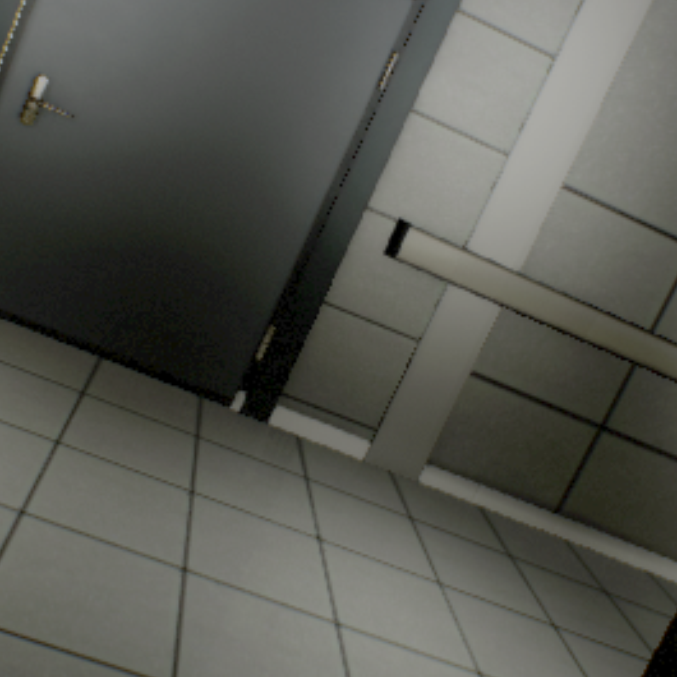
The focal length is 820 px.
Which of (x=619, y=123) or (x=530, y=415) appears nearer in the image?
(x=619, y=123)

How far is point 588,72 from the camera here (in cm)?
370

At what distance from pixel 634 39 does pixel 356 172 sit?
1437 mm

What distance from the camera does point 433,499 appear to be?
4025mm

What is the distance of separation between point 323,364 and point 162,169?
1187mm

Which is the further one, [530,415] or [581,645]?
[530,415]

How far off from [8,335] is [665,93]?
126 inches

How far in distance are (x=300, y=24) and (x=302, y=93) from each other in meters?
0.30

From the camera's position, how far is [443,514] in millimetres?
3895

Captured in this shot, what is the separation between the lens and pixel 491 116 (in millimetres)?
3722

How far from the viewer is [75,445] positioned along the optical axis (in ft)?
9.47

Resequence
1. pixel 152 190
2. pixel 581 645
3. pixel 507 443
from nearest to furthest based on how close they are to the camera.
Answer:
1. pixel 581 645
2. pixel 152 190
3. pixel 507 443

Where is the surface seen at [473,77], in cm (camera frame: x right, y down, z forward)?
(62, -121, 366)

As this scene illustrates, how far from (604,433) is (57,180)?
9.60 feet

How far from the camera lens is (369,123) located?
364 centimetres

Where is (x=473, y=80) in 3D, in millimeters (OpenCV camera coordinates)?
(618, -1195, 3666)

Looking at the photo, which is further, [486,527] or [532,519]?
[532,519]

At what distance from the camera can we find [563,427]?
13.8 ft

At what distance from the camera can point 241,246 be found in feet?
12.2

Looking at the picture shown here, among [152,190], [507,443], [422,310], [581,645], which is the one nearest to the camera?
[581,645]

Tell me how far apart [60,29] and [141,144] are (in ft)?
1.94

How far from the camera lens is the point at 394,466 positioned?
4119 mm

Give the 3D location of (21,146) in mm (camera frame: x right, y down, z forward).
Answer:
(-1393, -851, 3470)
